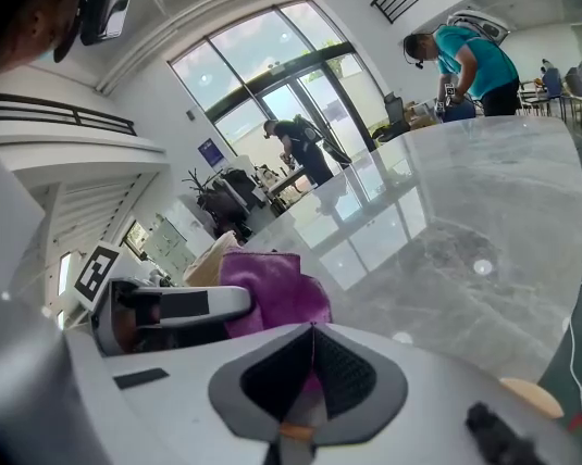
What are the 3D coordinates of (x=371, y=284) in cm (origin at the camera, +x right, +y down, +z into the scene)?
(8.3, 5.4, 15.4)

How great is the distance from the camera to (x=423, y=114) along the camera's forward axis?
2.314 meters

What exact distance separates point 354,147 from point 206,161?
3.022 metres

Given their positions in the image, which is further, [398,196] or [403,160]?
[403,160]

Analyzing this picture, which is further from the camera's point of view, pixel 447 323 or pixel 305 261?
pixel 305 261

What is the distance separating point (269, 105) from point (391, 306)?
12.767 feet

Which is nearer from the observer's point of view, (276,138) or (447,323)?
(447,323)

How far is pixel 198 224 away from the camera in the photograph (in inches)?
105.71

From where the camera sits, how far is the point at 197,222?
8.797ft

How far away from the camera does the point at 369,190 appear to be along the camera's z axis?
345 millimetres

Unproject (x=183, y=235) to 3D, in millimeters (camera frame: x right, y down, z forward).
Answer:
(-1924, 29, 2739)

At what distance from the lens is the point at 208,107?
273.0cm

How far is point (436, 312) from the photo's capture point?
0.288 feet

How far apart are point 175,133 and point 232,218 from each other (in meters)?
2.100

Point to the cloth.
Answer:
(267, 286)

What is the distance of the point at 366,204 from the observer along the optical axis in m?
0.302

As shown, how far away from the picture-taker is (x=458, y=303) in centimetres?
7.9

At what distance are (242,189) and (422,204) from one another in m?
2.882
